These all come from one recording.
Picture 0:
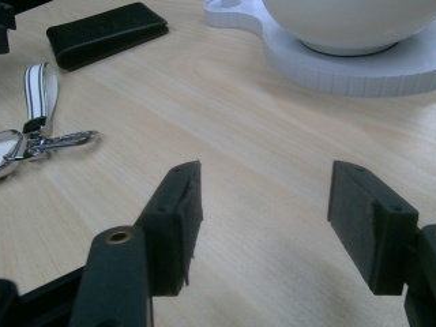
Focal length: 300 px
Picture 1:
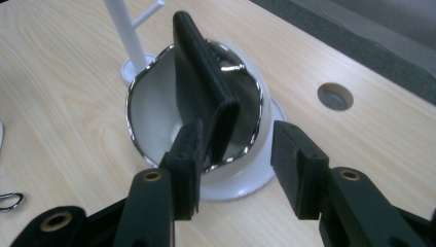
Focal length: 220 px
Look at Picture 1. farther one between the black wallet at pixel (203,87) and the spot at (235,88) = spot at (235,88)
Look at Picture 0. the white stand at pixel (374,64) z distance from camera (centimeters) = 18.3
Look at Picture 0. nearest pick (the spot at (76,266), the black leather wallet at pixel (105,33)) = spot at (76,266)
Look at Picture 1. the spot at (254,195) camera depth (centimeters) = 24.0
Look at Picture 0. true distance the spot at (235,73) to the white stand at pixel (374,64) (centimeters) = 10.2
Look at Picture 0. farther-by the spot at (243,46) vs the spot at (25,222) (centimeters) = 9.4
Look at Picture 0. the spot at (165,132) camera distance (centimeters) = 20.1
